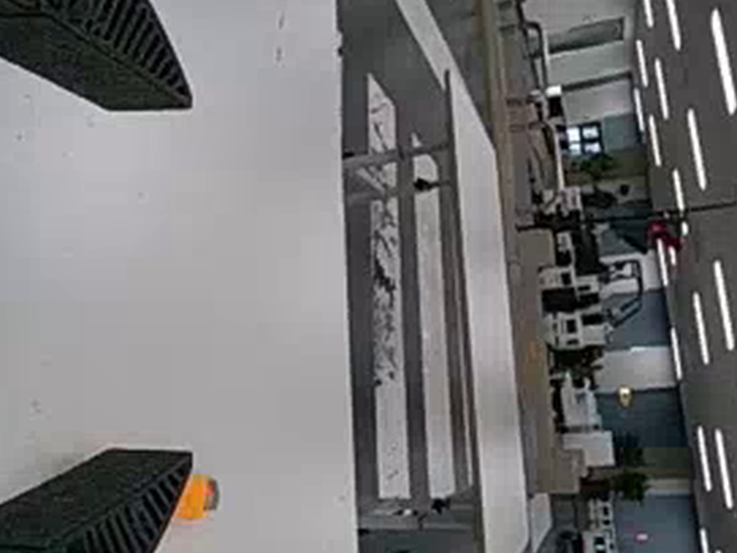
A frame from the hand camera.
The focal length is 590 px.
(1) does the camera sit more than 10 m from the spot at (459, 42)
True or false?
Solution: False.
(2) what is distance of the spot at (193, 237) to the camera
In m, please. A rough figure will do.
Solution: 0.44
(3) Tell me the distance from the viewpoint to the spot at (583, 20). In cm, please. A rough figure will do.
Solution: 1045
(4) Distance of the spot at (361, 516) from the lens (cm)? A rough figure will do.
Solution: 150
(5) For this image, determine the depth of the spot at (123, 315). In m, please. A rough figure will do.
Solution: 0.37
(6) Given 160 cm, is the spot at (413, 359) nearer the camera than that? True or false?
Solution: False.
